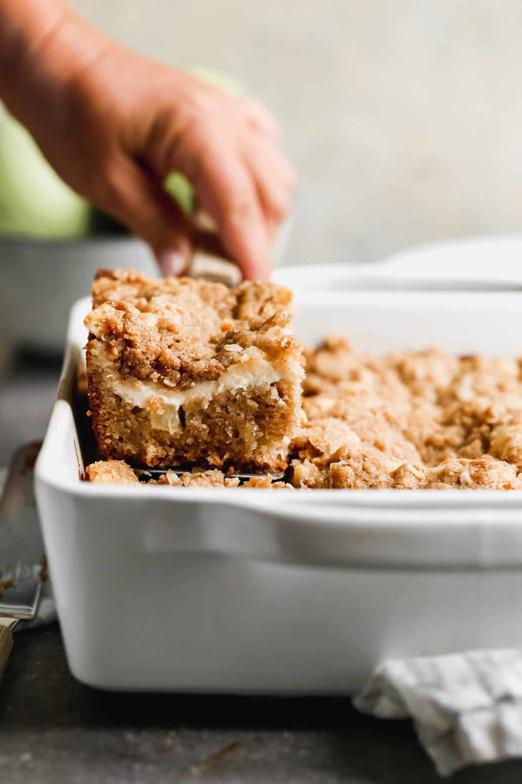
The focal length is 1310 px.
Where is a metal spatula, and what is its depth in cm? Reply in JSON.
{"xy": [184, 470], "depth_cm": 41.8}
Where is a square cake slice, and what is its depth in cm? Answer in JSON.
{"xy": [192, 372], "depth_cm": 40.4}
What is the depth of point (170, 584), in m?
0.364
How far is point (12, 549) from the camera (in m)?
0.445
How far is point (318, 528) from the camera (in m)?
0.347
